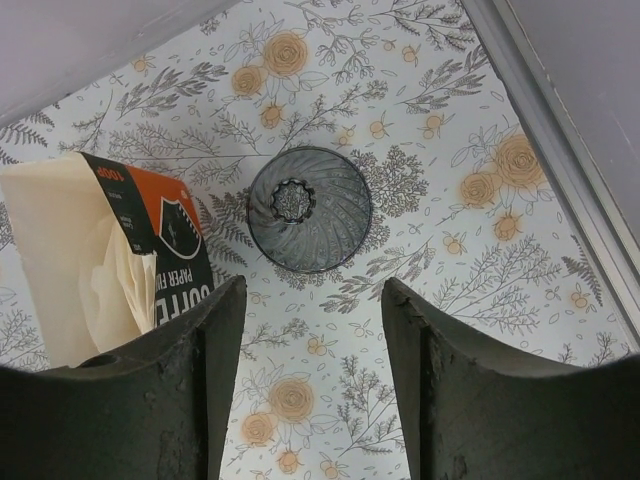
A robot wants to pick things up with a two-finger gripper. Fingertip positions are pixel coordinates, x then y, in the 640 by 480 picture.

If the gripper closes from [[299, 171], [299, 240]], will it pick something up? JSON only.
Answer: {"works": true}

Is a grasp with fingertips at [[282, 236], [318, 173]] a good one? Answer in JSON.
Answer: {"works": true}

